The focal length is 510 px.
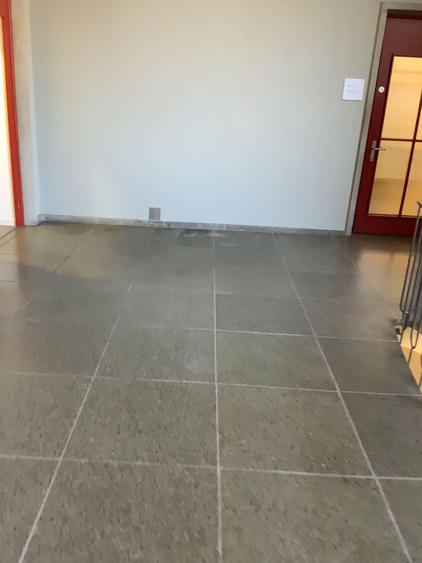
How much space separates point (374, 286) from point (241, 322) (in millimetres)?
1489

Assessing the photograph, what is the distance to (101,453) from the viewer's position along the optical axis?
229 centimetres

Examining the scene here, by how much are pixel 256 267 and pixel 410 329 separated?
5.51 feet

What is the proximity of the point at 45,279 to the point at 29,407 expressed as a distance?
1.79 metres

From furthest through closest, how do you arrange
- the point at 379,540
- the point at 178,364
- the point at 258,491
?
the point at 178,364, the point at 258,491, the point at 379,540

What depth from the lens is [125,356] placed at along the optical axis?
310 centimetres

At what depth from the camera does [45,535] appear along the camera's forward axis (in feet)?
6.13

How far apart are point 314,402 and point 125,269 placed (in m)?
2.29

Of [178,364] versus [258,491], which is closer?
[258,491]

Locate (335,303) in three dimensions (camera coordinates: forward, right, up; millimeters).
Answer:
(4090, 987, -173)

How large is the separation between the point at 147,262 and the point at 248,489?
2.86 meters

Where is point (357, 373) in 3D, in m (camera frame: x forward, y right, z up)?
(3.09, 0.87, -0.55)

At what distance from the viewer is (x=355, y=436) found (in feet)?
8.31

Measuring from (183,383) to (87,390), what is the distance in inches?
20.6

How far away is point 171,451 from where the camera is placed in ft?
7.68

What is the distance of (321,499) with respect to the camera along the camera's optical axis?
2129 millimetres

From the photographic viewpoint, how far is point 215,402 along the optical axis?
2716 mm

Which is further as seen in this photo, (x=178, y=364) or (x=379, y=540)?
(x=178, y=364)

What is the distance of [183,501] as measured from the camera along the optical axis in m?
2.07

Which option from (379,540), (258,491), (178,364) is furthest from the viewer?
(178,364)

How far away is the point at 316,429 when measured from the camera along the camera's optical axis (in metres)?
2.57

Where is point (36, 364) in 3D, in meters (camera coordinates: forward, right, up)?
(2.96, -1.00, -0.47)
